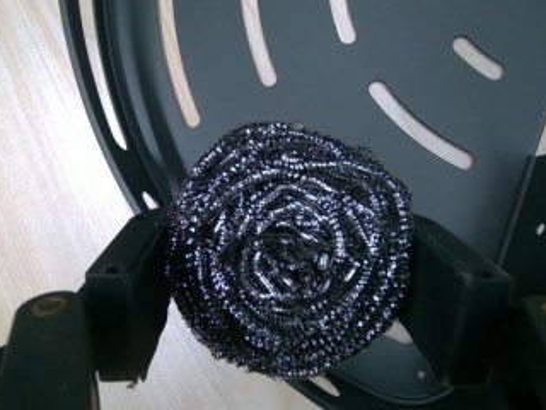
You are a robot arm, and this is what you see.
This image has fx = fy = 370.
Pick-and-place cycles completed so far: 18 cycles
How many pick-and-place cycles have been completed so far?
18 cycles
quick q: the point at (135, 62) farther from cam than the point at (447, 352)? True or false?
true
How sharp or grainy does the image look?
Slightly soft and grainy
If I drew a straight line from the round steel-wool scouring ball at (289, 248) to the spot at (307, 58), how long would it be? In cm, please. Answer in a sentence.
The segment joining the round steel-wool scouring ball at (289, 248) and the spot at (307, 58) has a length of 13.0 centimetres.
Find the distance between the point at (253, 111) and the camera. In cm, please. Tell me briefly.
The point at (253, 111) is at a depth of 17.3 centimetres.
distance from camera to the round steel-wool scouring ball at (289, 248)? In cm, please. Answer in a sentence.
In this image, the depth of the round steel-wool scouring ball at (289, 248) is roughly 6.7 centimetres.
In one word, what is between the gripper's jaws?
Scourer
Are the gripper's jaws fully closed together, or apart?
Apart, around an object
